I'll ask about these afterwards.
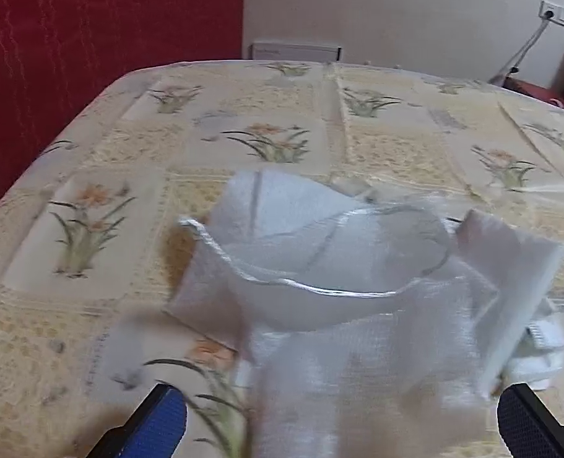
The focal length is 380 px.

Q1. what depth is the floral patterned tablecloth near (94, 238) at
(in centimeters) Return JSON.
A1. {"result_cm": 20.6}

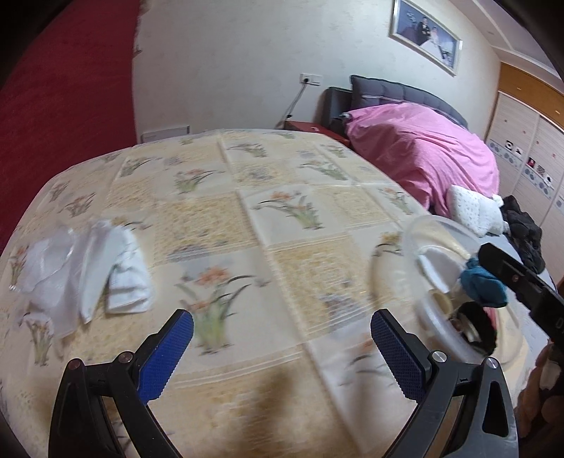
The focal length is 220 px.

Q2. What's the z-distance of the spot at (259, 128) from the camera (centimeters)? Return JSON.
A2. {"result_cm": 153.9}

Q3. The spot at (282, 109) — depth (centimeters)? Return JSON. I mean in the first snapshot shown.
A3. {"result_cm": 33.1}

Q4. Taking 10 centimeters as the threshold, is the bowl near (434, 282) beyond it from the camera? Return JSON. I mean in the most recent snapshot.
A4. {"result": true}

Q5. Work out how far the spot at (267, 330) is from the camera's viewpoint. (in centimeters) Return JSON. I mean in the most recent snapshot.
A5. {"result_cm": 15.1}

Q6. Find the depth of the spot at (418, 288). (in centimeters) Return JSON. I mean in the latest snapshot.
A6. {"result_cm": 19.8}

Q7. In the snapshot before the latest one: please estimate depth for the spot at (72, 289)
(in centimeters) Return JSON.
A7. {"result_cm": 17.8}

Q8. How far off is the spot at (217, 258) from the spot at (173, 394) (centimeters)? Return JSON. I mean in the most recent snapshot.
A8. {"result_cm": 12.2}

